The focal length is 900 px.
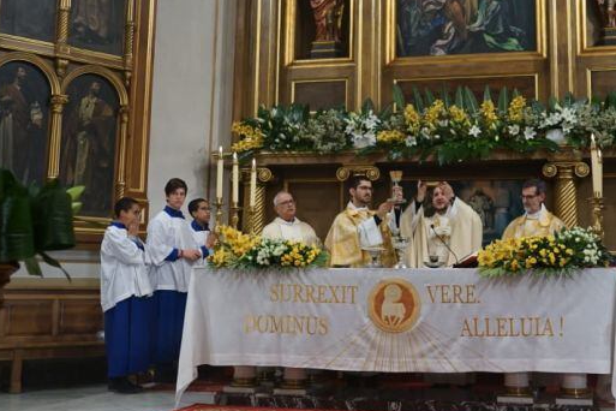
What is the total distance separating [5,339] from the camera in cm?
888

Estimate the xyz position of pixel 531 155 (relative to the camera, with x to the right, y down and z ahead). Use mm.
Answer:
(2388, -530, 9412)

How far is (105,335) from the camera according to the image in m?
8.96

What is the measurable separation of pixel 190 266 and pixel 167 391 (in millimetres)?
1264

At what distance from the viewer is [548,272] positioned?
6.14 m

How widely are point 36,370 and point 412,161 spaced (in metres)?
4.57

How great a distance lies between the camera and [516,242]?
6.30m

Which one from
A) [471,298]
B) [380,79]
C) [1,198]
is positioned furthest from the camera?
[380,79]

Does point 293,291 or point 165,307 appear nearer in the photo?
point 293,291

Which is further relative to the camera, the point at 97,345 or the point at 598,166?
the point at 97,345

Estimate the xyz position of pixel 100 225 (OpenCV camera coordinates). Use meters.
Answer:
(-2.22, 0.20, 9.94)

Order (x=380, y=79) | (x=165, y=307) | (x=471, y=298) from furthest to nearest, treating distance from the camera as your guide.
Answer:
(x=380, y=79) → (x=165, y=307) → (x=471, y=298)

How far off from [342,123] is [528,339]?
4.40 metres

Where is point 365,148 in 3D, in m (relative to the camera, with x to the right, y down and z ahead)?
(0.65, -0.64, 9.95)

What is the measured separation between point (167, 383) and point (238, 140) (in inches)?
126

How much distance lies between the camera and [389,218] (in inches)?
294

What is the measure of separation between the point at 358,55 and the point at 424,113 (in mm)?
1381

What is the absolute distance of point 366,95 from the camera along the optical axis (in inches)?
418

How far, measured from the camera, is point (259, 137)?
1044 centimetres

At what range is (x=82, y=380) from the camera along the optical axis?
9905 mm

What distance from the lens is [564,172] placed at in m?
9.45

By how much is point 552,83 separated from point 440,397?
456 cm

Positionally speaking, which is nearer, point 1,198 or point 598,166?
point 1,198
